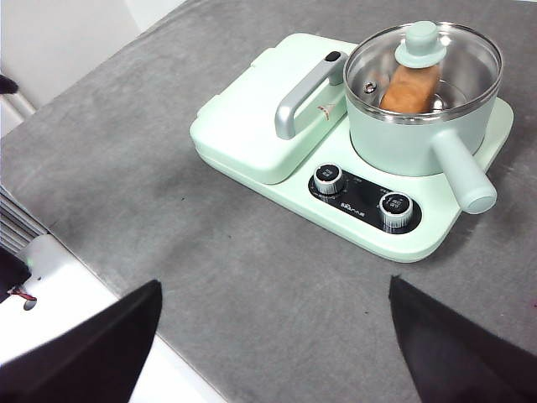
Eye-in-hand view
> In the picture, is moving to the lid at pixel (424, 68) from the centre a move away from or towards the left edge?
Away from
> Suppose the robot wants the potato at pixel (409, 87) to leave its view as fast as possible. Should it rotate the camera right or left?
Left
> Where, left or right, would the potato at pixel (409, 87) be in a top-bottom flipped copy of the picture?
Right
